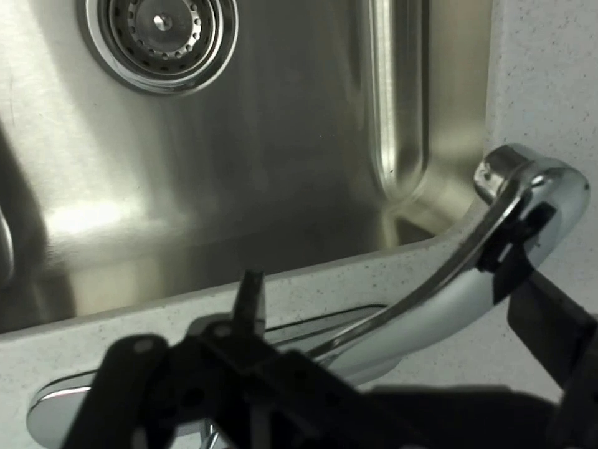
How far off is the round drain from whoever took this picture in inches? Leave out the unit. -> 15.4
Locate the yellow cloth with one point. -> Can't see any yellow cloth
